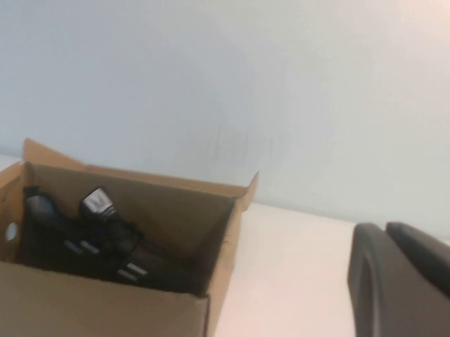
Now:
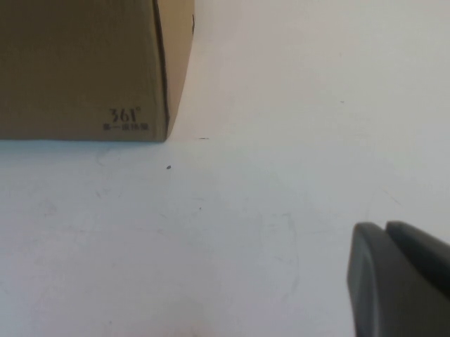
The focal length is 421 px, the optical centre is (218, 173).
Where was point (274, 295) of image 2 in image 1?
out of view
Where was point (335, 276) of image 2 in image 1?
out of view
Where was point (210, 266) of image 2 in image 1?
out of view
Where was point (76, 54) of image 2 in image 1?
[147, 323]
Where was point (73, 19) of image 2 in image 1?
[152, 302]
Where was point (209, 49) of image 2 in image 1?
[247, 288]
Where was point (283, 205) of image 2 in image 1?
out of view
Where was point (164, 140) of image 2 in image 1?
out of view
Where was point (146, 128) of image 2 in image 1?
out of view
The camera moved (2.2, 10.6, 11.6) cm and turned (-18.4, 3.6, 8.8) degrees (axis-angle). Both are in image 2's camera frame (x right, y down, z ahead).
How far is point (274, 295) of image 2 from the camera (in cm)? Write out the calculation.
Match in image 1: out of view, so can't triangulate
Depth ≈ 24.8 cm
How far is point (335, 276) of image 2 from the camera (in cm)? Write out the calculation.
Match in image 1: out of view, so can't triangulate
Depth ≈ 25.9 cm
